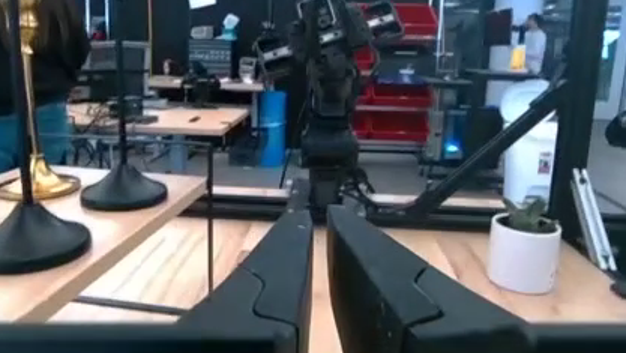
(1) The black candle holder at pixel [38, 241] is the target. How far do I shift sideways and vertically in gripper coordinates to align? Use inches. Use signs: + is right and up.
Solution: [-5.8, -3.5]
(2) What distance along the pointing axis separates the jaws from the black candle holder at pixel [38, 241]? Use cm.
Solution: 14.4
